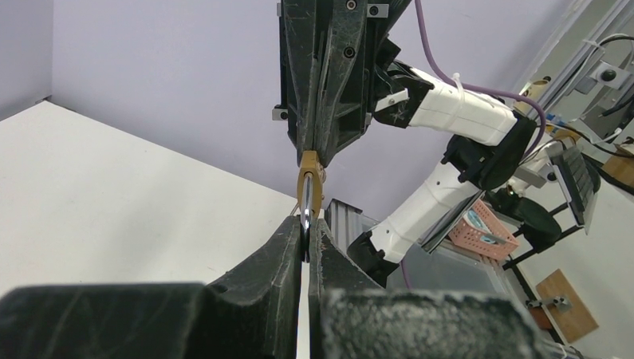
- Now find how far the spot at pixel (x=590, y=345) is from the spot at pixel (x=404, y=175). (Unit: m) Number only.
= 2.123
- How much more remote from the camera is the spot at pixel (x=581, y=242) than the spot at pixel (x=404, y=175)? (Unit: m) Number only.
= 1.472
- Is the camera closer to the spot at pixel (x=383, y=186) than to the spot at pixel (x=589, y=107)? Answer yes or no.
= No
